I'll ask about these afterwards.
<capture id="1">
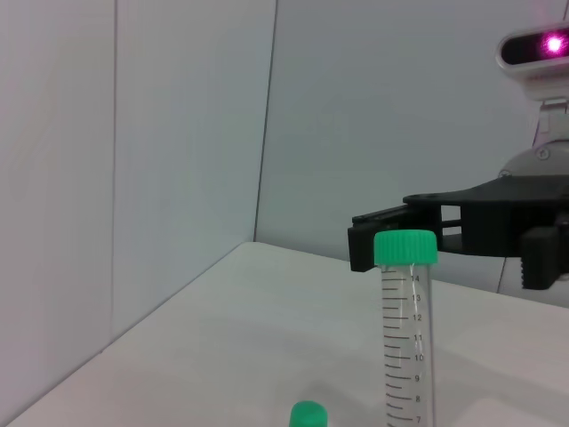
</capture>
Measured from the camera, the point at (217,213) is 28.9 inches away.
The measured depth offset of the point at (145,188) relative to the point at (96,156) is 3.3 inches.
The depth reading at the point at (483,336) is 25.5 inches.
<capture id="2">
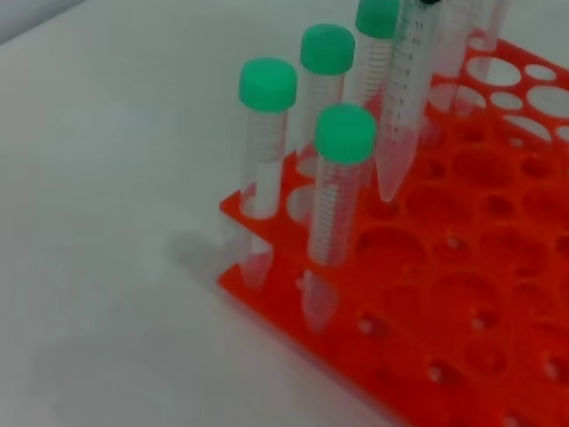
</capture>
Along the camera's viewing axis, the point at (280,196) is 13.5 inches out.
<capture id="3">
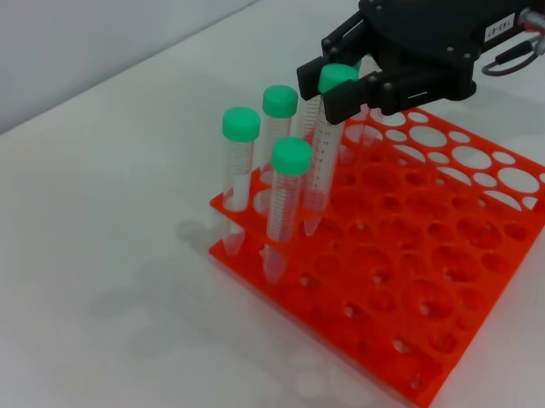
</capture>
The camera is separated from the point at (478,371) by 12.8 inches.
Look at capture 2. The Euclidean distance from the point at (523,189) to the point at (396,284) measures 3.7 inches.
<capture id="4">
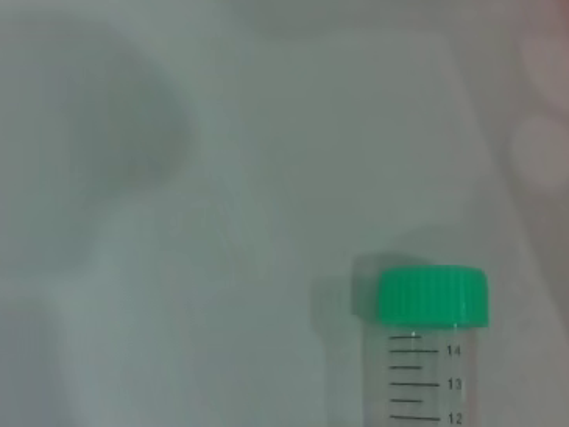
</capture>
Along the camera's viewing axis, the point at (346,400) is 7.1 inches out.
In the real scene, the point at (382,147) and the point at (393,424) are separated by 2.1 inches, point to point.
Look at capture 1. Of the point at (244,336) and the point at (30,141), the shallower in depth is the point at (30,141).
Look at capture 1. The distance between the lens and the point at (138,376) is 19.6 inches.
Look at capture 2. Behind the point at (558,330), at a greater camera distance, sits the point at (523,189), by 2.1 inches.
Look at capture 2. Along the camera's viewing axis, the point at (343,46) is 12.6 inches out.
